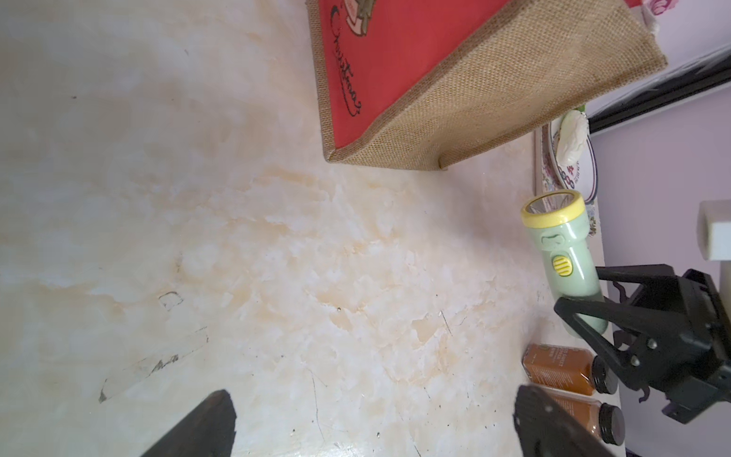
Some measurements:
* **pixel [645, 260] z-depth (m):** 0.71
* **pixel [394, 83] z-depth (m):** 0.25
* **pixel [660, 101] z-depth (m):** 0.73
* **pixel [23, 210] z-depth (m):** 0.20
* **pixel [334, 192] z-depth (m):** 0.33
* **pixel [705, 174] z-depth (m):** 0.65
